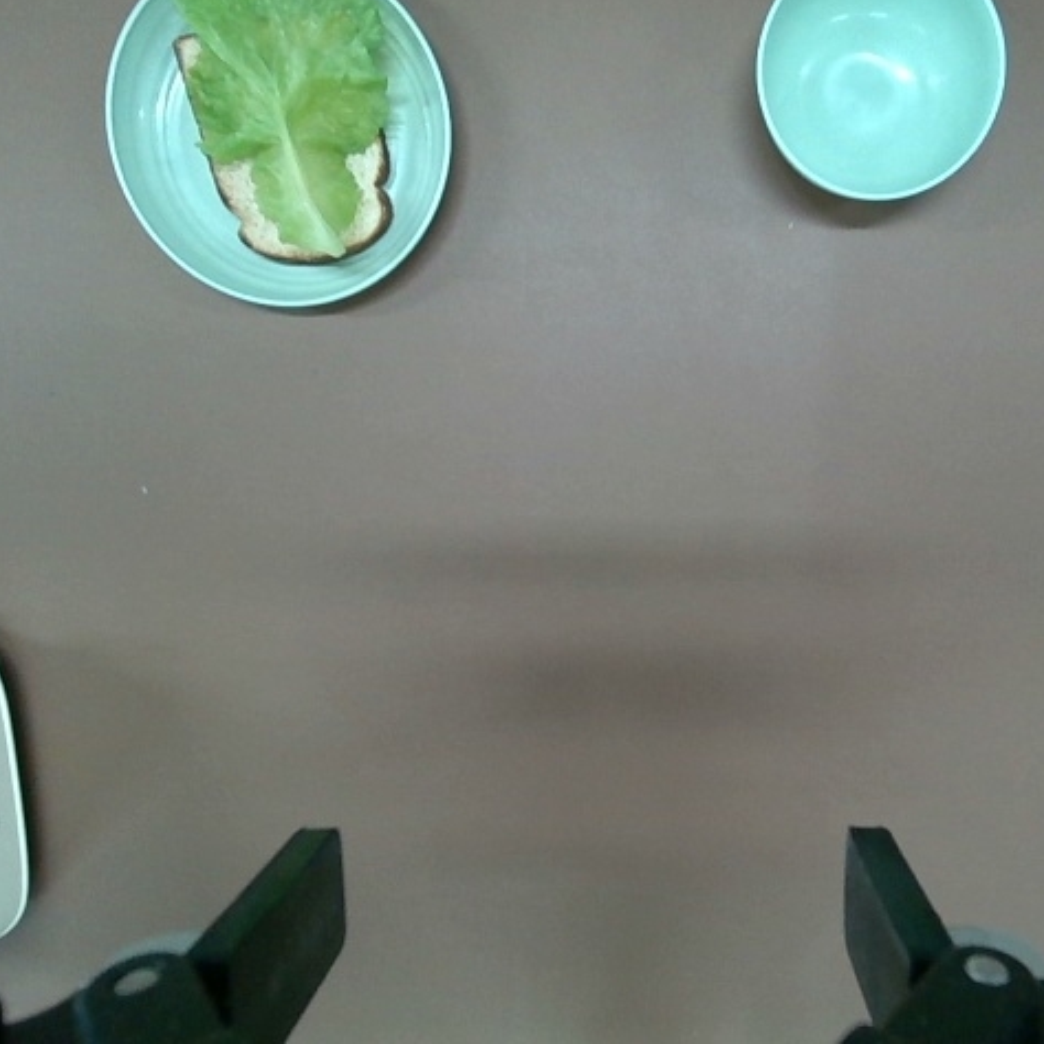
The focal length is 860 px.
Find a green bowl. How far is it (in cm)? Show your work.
Location: (879, 80)
Edge pixels: (758, 93), (1001, 93)
Span in the image = 1001 - 758 = 243 px
Actual span ≈ 13.1 cm
Depth = focal length · actual span / span in the image = 860 · 13.1 / 243 = 46.4 cm
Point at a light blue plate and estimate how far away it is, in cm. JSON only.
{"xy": [166, 179], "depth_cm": 50.6}
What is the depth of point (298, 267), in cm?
52.0
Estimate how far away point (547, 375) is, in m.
0.54
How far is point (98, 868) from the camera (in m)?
0.60
